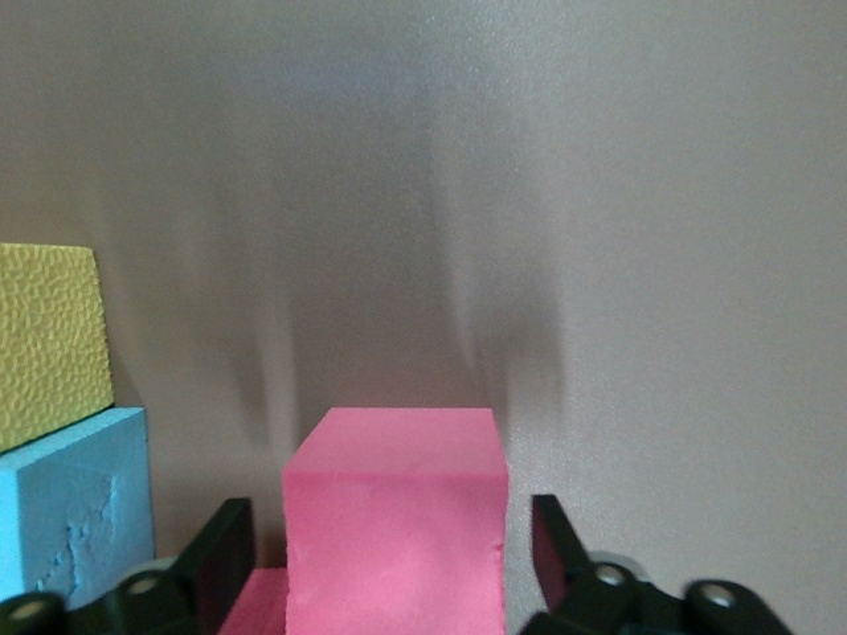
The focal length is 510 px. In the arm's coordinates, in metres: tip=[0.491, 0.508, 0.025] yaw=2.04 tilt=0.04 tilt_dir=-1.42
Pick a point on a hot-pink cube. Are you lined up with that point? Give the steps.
Hot-pink cube: at (395, 508)
Going straight down, the gripper lands at: (392, 505)
Gap right in the picture ≈ 0.004 m
Gap up in the picture ≈ 0.015 m
Picture right, in the arm's axes = (cos(yaw), sin(yaw)) = (cos(2.04), sin(2.04)) = (-0.452, 0.892)
Picture up, in the arm's axes = (-sin(yaw), cos(yaw)) = (-0.892, -0.452)
Move = gap right · picture right + gap up · picture up = 0.004 · (-0.452, 0.892) + 0.015 · (-0.892, -0.452) = (-0.015, -0.003) m
Goal = tip + move = (0.491, 0.508) + (-0.015, -0.003) = (0.476, 0.505) m
Distance to move = √((-0.015)² + (-0.003)²) = 0.015 m
Lined up (within 0.02 m)? 0.015 < 0.02, so yes
